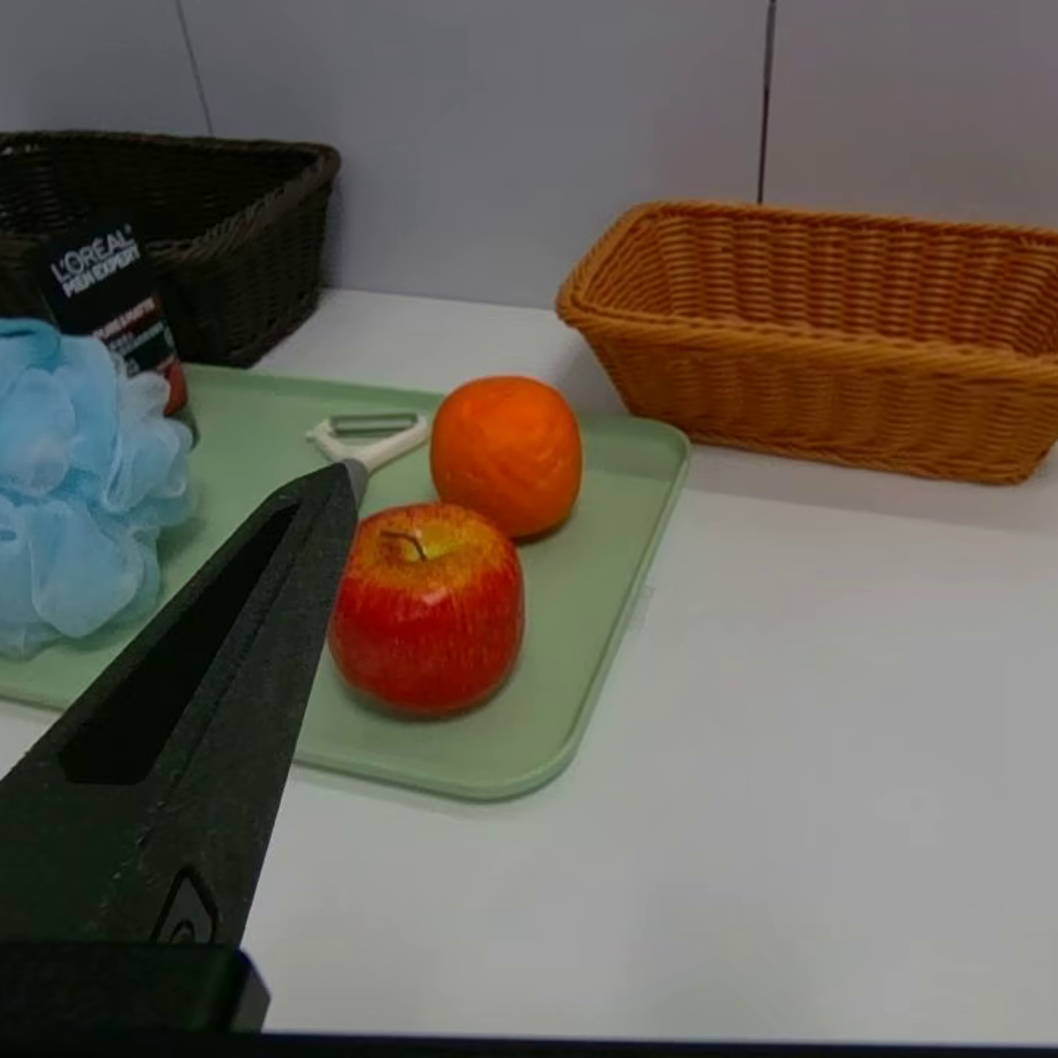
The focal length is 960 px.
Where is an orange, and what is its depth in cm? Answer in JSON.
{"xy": [506, 435], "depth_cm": 42.8}
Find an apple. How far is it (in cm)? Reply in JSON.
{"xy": [428, 607], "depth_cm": 33.7}
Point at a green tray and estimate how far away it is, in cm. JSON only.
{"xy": [487, 754], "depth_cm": 36.4}
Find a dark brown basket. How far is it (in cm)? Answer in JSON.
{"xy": [102, 171], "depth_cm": 70.8}
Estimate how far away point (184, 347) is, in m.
0.597
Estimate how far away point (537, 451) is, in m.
0.432
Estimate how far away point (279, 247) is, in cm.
61.8
